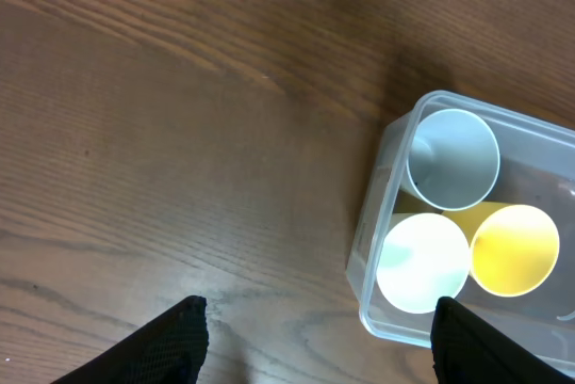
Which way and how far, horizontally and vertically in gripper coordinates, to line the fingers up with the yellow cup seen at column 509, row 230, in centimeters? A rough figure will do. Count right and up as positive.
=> (16, -8)
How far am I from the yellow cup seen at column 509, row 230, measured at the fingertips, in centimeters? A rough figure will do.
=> 25
